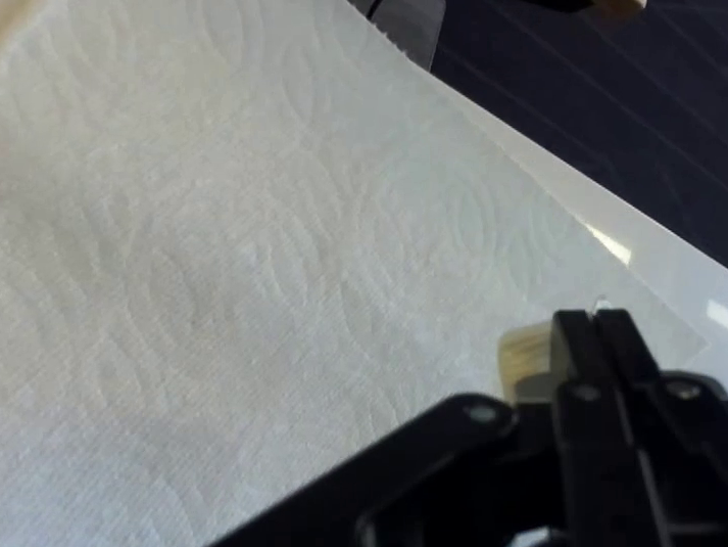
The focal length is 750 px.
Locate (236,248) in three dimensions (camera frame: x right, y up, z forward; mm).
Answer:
(-36, 7, 222)

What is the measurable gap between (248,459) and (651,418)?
0.127 m

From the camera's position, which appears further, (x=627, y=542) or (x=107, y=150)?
(x=107, y=150)

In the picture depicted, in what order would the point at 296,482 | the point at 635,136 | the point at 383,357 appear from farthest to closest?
the point at 635,136
the point at 383,357
the point at 296,482

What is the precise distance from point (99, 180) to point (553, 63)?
1.607 m

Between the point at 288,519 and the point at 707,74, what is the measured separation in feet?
7.272

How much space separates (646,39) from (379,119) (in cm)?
184.4

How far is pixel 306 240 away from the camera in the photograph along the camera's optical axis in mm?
235

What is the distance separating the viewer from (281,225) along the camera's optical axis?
0.231 metres

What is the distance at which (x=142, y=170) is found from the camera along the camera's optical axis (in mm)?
210

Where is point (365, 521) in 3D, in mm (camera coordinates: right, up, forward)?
(0, -32, 96)

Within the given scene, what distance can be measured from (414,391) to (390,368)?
0.040 ft

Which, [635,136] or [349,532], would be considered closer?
[349,532]

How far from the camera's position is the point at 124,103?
0.210m

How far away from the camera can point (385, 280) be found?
25.0cm

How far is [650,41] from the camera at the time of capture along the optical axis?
186.5 centimetres

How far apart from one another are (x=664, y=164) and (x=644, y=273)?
169.7cm

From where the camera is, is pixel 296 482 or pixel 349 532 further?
pixel 296 482

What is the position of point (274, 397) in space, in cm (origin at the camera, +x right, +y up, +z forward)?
(-2.6, -3.6, 22.3)

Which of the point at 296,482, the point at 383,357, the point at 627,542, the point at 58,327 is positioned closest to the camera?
the point at 627,542

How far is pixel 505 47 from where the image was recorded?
5.197 feet

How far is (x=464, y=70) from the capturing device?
59.81 inches

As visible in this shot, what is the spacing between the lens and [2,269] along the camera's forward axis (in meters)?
0.191
